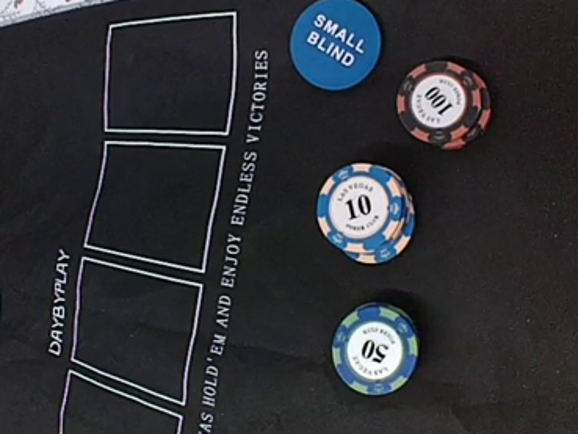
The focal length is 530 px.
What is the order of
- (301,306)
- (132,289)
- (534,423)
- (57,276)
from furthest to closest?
(57,276)
(132,289)
(301,306)
(534,423)

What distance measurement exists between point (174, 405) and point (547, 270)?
208 mm

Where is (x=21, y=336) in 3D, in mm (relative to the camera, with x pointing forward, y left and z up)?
(349, 194, -87)

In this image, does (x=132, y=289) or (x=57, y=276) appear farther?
(x=57, y=276)

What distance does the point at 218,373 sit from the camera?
0.902ft

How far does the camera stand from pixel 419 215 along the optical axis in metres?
0.243

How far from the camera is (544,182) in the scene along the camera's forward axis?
0.219 meters

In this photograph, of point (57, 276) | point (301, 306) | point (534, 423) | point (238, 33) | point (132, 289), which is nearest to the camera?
point (534, 423)

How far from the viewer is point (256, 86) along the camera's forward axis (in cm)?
28.6

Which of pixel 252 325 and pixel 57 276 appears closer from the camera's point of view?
pixel 252 325

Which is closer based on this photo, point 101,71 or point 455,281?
point 455,281

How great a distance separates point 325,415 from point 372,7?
0.671 ft

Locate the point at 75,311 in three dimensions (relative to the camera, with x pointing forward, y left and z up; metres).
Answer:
(0.327, 0.139, -0.062)

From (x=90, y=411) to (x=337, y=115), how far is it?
0.778 feet

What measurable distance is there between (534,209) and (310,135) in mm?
117

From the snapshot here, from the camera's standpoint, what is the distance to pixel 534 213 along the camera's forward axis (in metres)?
0.219

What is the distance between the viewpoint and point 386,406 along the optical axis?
0.773 ft

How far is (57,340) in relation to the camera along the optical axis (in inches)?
13.05

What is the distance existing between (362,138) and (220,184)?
8.3 cm

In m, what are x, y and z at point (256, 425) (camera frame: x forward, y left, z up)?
(0.262, 0.016, -0.108)

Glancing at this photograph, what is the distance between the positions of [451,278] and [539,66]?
4.18 inches

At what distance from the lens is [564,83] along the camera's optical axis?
0.217 meters

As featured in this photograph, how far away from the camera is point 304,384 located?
254 millimetres
